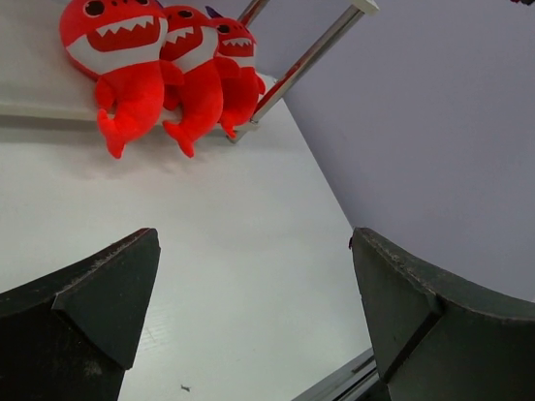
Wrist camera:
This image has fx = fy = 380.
required lateral move for the red monster @ <191, 46> - Left
gripper advance to level with the red monster @ <191, 46> - 40.8 centimeters
